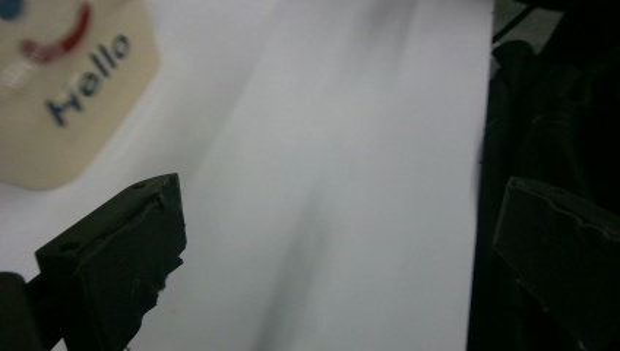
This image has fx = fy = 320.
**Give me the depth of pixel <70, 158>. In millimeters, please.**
Looks like 194 millimeters.

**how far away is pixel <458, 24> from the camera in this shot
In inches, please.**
Somewhere near 13.1 inches.

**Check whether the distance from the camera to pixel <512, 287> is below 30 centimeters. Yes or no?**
yes

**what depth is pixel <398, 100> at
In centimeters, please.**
That's 27.8 centimeters.

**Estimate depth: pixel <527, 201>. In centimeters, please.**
Estimated at 7.7 centimeters.

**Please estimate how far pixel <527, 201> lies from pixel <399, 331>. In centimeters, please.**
It's about 15.3 centimeters.

